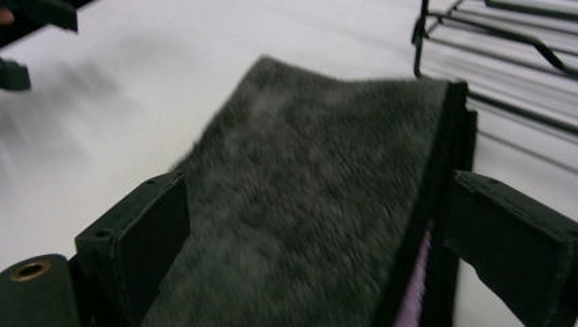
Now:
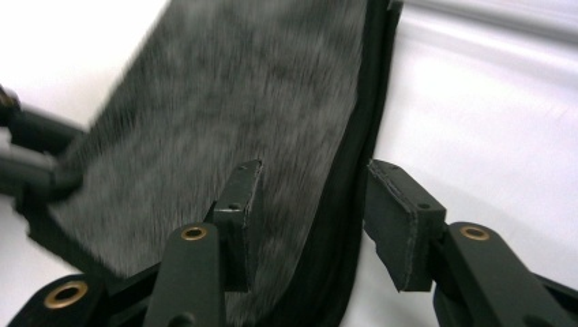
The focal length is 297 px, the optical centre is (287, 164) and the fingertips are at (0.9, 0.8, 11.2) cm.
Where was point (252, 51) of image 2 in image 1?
[310, 154]
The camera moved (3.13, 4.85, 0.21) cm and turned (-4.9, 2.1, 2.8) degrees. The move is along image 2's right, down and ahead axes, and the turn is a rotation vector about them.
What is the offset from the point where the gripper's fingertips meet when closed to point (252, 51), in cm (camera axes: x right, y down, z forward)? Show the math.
Same point in image 1: (310, 154)
Lens distortion: small
Without the rotation = (310, 154) rotated by (4.9, -2.1, -2.8) degrees = (298, 128)
Disparity in y = 128 - 51 = 77 px
Pixels from centre = 128 - 164 = -36 px
Depth = (focal length * move down - pixels from centre * move ahead) / disparity = (297 * 4.85 - (-36) * 0.21) / 77 = (1440.45 - (-7.56)) / 77 = 1448.01 / 77 = 18.8 cm
Right of the camera = (x - centre x) * depth / focal length = (252 - 287) * 18.8 / 297 = -2.2 cm
Down from the camera = (y - centre y) * depth / focal length = (51 - 164) * 18.8 / 297 = -7.2 cm
Offset = (right, down, depth) - fingertips = (-2.2, -7.2, 18.8) - (0.9, 0.8, 11.2) = (-3.1, -8.0, 7.6) cm
Is that point where the fingertips would close? no
